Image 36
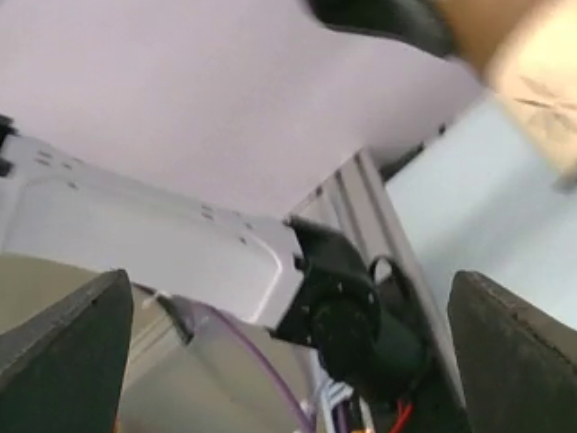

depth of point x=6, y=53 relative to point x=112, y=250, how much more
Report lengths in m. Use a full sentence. In this image, point x=6, y=53 is behind point x=112, y=250 by roughly 0.269m.
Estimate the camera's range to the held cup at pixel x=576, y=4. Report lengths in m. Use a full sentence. The picture puts the held cup at pixel x=576, y=4 at a depth of 0.195m.
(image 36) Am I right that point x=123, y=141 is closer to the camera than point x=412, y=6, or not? no
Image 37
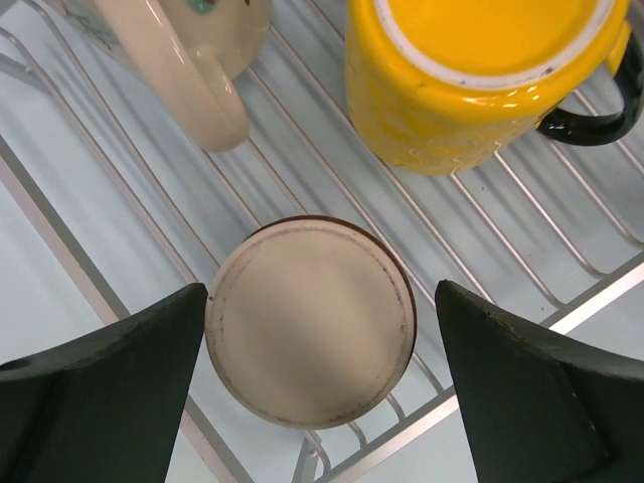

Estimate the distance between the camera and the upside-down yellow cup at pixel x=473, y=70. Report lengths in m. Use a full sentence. The upside-down yellow cup at pixel x=473, y=70 is at a depth of 0.115m.
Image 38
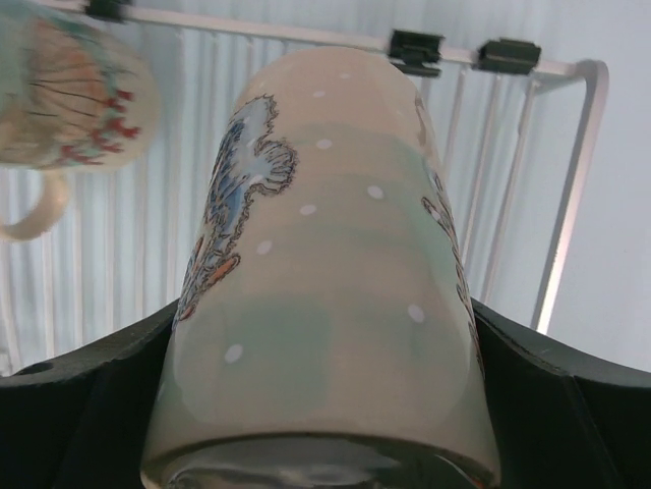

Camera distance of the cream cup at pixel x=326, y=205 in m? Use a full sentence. The estimated depth of the cream cup at pixel x=326, y=205 from the camera is 0.087m.
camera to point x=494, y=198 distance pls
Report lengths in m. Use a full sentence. Looking through the camera, point x=494, y=198 is about 0.313m away.
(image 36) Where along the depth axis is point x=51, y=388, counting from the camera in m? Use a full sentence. Point x=51, y=388 sits 0.102m from the camera.
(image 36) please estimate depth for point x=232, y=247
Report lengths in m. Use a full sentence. Along the camera's viewing axis, point x=232, y=247 is 0.435m out.
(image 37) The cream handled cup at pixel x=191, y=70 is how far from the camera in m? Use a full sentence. Measured from the camera, the cream handled cup at pixel x=191, y=70 is 0.137m away.
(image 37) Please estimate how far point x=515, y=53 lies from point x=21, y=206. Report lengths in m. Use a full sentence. The distance from point x=515, y=53 to point x=21, y=206 is 0.197m.
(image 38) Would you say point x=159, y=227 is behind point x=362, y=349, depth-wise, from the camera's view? yes
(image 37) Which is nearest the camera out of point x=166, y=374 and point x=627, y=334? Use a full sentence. The nearer to the camera, of point x=166, y=374 and point x=627, y=334, is point x=166, y=374.
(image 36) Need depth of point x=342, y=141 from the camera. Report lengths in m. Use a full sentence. The range from the camera to point x=342, y=141 is 0.773m.
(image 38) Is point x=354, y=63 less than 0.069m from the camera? no
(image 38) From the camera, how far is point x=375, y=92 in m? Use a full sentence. Measured from the camera, point x=375, y=92 is 0.120m away.
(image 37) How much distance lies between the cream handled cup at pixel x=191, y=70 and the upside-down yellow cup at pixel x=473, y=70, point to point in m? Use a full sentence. Measured point to point, the cream handled cup at pixel x=191, y=70 and the upside-down yellow cup at pixel x=473, y=70 are 0.094m apart.
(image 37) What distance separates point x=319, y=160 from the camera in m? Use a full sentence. From where the picture was taken, point x=319, y=160 is about 0.244m away.
